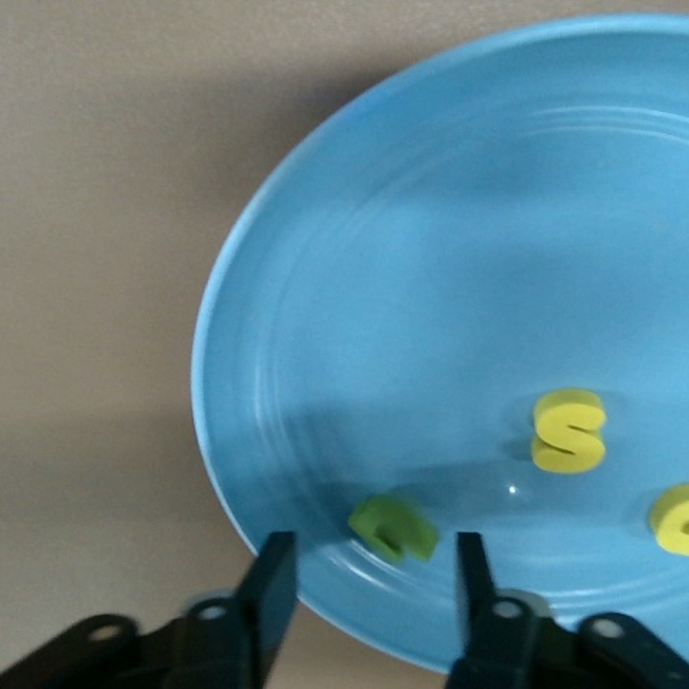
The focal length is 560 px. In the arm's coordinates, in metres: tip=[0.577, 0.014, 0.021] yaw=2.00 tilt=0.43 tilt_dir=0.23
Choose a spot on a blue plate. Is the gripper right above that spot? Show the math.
Blue plate: pixel (663, 217)
Spot straight below the gripper: (378, 538)
Error right in the image: about 0.070 m
Error up in the image: about 0.098 m
Image right, in the arm's axes = (cos(yaw), sin(yaw)) = (cos(2.00), sin(2.00)) = (-0.416, 0.909)
Image up, in the arm's axes = (-sin(yaw), cos(yaw)) = (-0.909, -0.416)
Move = error right * image right + error up * image up = 0.070 * (-0.416, 0.909) + 0.098 * (-0.909, -0.416) = (-0.118, 0.023) m
New position = tip + move = (0.577, 0.014) + (-0.118, 0.023) = (0.459, 0.037) m
Distance to move = sqrt((-0.118)^2 + 0.023^2) = 0.120 m
Lined up (within 0.02 m)? 0.120 >= 0.02, so no
